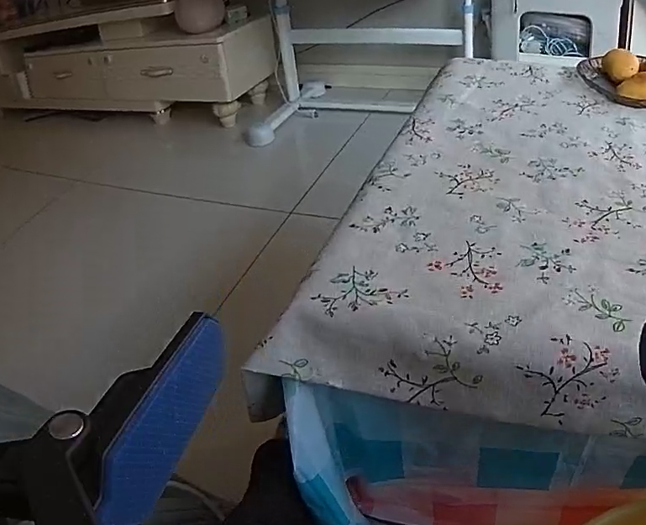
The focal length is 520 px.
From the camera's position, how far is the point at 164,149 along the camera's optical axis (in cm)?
157.8

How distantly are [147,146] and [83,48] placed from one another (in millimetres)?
527

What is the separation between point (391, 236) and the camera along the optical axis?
0.368 m

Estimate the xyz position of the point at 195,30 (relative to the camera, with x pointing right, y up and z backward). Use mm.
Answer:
(-428, 700, -1483)

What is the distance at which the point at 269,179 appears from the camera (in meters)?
1.353

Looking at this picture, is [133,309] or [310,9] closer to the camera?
[133,309]

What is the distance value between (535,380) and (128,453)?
9.44 inches

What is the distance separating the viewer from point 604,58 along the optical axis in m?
0.542

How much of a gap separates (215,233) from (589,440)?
100.4cm

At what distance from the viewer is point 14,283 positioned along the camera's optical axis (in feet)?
3.762

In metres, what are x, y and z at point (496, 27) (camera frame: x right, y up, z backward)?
(0.455, 0.627, -1.228)

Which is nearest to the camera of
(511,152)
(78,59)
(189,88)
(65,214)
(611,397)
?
(611,397)

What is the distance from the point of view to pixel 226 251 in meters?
1.132

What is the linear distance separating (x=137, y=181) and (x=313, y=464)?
4.240ft

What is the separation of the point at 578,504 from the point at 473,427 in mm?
146

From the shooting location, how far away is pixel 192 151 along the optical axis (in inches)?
60.59

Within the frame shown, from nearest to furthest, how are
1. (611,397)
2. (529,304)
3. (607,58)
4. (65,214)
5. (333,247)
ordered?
(611,397)
(529,304)
(333,247)
(607,58)
(65,214)

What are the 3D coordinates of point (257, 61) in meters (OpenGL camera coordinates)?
(-0.230, 0.637, -1.590)

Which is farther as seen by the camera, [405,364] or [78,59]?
[78,59]

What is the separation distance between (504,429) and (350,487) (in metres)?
0.163

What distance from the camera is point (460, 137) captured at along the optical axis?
18.75 inches

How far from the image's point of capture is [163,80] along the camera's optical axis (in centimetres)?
160.0

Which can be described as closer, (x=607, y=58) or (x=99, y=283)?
(x=607, y=58)
